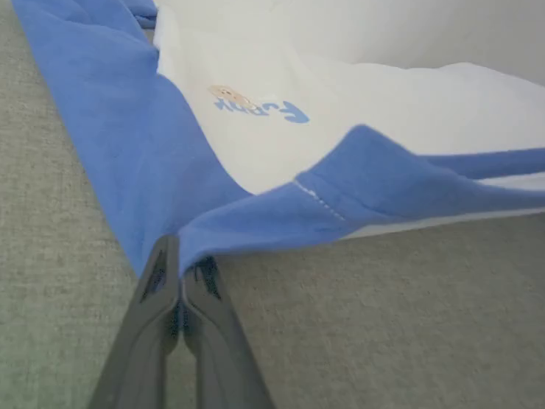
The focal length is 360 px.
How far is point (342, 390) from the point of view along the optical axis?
118 millimetres

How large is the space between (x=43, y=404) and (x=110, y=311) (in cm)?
2.8

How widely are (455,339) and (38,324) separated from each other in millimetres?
141

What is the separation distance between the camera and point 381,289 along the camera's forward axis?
0.485ft

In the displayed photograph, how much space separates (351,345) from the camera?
0.129 metres

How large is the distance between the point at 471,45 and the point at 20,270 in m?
0.636

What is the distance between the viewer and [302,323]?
0.415 feet

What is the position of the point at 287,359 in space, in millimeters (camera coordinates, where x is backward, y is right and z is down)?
(-117, 4, 48)

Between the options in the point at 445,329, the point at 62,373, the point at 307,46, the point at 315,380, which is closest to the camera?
the point at 62,373

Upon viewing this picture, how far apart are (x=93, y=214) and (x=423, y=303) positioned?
0.127 metres

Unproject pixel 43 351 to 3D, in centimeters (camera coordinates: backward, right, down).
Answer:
(-8.7, -6.1, 4.0)

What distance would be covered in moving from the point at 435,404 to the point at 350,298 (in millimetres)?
40

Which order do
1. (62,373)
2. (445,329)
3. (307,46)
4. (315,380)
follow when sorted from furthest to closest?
(307,46) → (445,329) → (315,380) → (62,373)

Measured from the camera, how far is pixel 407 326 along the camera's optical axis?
0.142 meters

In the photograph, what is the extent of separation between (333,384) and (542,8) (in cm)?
63.7

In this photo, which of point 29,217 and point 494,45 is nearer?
point 29,217

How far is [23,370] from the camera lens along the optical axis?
0.271 ft

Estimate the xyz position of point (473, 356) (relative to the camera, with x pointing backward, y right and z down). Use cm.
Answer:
(-14.4, 6.9, 5.4)

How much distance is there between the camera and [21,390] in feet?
0.263

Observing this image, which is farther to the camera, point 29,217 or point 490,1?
point 490,1

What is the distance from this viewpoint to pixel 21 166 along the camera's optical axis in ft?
0.373

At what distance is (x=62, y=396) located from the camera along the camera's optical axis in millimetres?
84

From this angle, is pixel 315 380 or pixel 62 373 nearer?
pixel 62 373
